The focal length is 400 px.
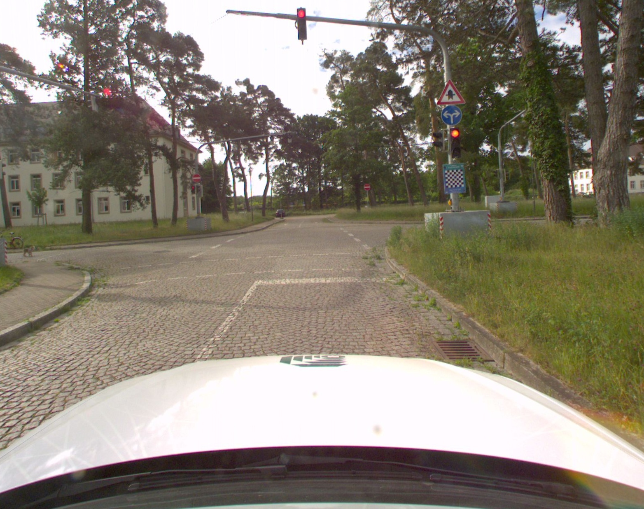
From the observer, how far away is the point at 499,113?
127 feet

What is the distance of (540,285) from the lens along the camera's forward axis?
220 inches

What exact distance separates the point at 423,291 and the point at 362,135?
33.5m

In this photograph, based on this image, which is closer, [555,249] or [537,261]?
[537,261]

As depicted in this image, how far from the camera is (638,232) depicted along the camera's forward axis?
8.24 meters

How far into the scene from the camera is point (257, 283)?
8.18m

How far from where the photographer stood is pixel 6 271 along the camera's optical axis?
11.0 meters

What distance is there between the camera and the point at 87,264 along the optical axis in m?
14.2

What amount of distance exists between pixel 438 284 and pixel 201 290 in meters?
4.39

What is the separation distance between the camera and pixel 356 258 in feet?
38.0

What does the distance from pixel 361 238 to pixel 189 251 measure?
7.36 meters

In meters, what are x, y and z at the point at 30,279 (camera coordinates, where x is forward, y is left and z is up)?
(10.37, 7.69, -0.65)

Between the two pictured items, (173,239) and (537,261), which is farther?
(173,239)

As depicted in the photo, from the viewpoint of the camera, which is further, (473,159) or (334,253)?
(473,159)

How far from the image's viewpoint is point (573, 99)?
16.8m

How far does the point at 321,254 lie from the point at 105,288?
6051 millimetres

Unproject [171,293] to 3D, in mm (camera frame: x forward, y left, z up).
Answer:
(7714, 2911, -723)

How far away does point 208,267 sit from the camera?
11.1 metres

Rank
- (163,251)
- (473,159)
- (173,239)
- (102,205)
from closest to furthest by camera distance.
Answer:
(163,251) → (173,239) → (473,159) → (102,205)

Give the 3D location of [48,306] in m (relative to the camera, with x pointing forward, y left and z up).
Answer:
(6.96, 4.78, -0.88)

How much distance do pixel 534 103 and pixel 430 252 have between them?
698 centimetres

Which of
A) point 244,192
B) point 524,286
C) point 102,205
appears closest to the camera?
point 524,286

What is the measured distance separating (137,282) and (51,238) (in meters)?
18.1
